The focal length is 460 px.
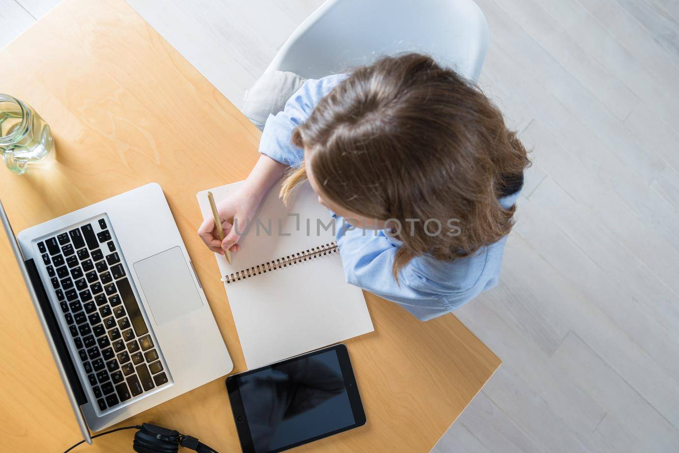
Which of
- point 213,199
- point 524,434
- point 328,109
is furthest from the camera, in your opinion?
point 524,434

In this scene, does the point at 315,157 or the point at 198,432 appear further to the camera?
the point at 198,432

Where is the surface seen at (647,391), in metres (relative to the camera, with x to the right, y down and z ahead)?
(0.94, 0.51, 1.39)

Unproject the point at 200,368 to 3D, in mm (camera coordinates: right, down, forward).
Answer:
(-218, 222, 723)

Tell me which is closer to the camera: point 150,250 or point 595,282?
point 150,250

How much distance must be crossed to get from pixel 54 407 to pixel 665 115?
1805 mm

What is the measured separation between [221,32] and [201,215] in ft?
2.91

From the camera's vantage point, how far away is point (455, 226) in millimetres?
566

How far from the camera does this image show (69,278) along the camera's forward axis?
2.37ft

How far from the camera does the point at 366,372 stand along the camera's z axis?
74cm

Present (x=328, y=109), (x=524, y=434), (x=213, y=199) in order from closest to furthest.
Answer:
(x=328, y=109) < (x=213, y=199) < (x=524, y=434)

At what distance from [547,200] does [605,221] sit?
19 centimetres

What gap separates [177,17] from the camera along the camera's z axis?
1.40 m

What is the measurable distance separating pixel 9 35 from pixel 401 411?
4.95ft

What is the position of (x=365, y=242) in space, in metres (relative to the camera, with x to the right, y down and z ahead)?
(0.04, 0.02, 0.71)

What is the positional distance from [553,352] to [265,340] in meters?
1.03

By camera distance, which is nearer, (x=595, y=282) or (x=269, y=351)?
(x=269, y=351)

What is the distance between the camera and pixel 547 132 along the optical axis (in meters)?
1.45

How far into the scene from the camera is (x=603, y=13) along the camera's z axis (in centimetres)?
150

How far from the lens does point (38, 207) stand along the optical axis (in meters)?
0.74

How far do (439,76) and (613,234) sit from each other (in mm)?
1184

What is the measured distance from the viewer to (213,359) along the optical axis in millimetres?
725

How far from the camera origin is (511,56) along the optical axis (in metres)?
1.47
